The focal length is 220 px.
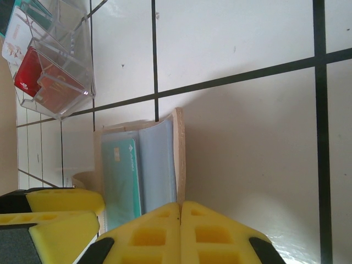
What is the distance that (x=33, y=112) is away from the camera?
0.397 metres

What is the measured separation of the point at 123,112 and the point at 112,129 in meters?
0.022

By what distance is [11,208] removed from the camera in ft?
0.574

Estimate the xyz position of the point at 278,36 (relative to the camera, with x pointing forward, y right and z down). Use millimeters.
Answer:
(96, 46, -43)

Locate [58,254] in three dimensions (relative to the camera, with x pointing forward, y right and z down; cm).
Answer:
(12.3, -6.7, 6.9)

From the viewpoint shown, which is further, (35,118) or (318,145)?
(35,118)

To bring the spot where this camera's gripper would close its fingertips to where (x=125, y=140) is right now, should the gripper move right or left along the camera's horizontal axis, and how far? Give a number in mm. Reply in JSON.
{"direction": "left", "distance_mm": 39}

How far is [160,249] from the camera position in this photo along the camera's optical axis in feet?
0.191

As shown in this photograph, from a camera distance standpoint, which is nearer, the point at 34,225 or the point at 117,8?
the point at 34,225

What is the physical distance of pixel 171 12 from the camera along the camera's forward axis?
14.2 centimetres

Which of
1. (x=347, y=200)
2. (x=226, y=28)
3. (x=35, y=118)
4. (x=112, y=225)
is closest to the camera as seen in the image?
(x=347, y=200)

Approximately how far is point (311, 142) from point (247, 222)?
0.049m

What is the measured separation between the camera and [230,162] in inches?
4.47

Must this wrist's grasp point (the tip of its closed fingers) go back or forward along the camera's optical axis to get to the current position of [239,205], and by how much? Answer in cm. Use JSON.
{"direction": "forward", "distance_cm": 1.7}

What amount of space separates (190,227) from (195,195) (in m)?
0.063

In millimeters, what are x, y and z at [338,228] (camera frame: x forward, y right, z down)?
(82, 62, 36)

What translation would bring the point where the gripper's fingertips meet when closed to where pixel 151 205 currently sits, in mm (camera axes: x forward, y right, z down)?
(48, -17, 12)

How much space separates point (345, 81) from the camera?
7.9cm

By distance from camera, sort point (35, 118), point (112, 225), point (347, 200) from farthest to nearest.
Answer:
point (35, 118) → point (112, 225) → point (347, 200)

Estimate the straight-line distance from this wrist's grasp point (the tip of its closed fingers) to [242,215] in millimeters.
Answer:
36

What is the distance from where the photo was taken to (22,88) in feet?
0.834

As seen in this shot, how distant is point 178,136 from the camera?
107mm

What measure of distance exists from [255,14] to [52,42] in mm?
187

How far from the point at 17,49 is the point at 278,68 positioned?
26.2 centimetres

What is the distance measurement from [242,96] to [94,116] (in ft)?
0.538

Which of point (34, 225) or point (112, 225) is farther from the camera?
point (112, 225)

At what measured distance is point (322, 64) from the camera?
84mm
